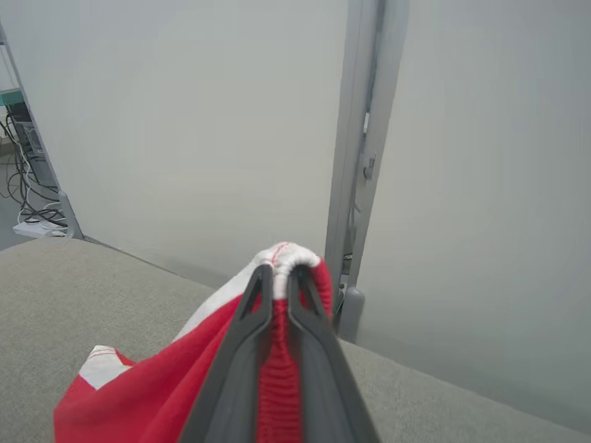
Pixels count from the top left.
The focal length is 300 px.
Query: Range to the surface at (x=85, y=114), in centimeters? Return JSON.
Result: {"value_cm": 75.4}
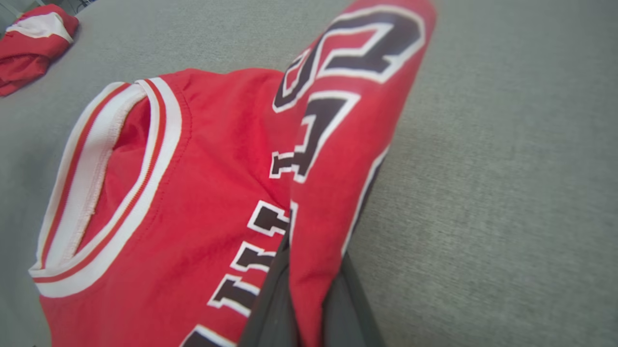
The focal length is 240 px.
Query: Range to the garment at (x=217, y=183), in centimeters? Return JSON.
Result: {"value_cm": 12.4}
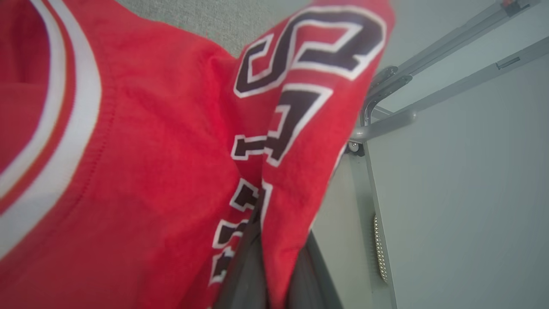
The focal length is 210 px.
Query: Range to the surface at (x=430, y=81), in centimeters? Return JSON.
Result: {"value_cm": 59.6}
